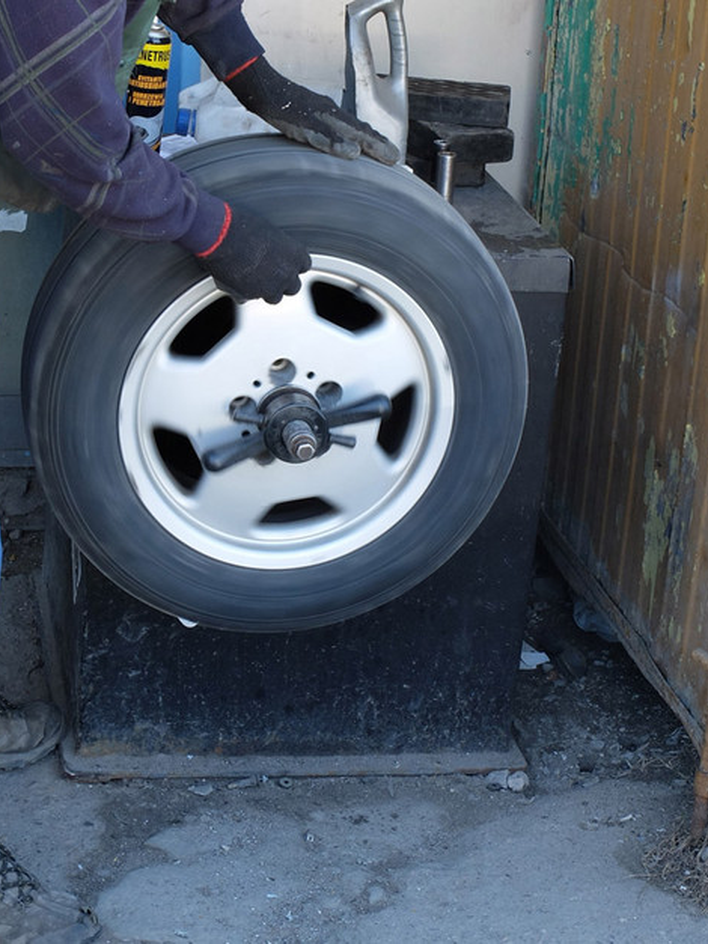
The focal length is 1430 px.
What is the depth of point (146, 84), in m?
2.91
